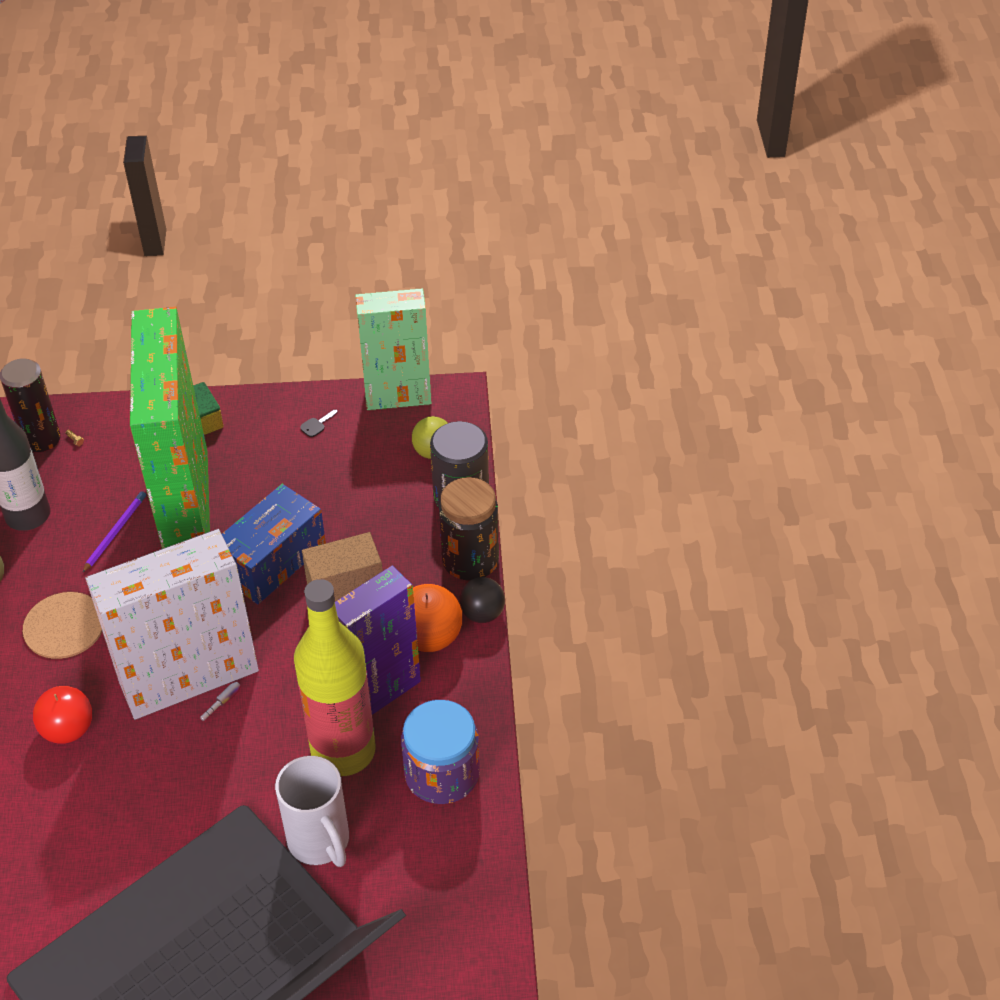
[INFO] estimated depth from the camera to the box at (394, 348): 2.2m.
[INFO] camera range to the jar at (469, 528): 2.0m.
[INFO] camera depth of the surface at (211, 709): 2.0m.
